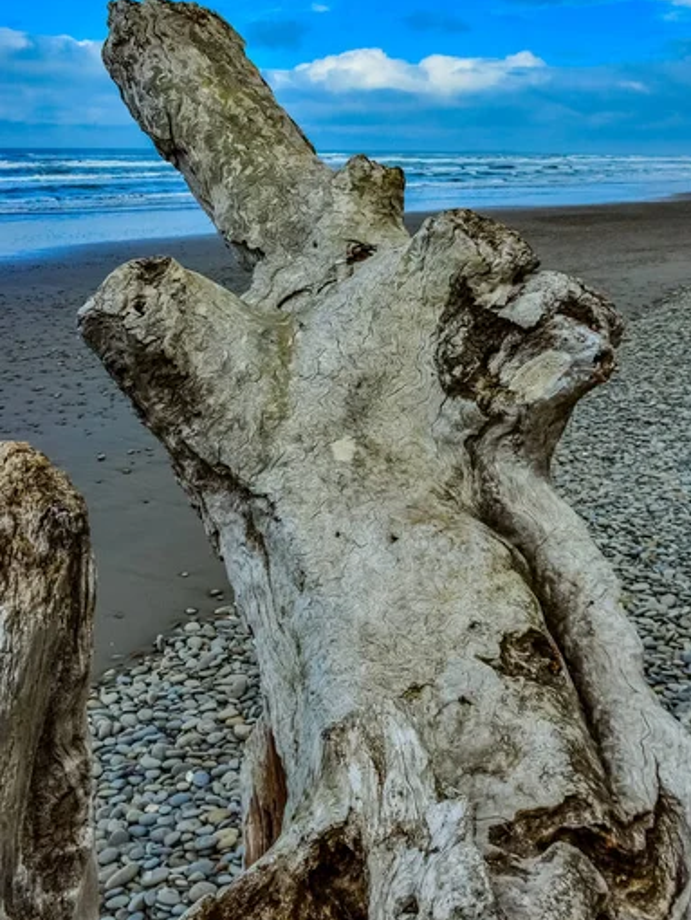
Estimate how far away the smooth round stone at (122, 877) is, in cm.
324.4
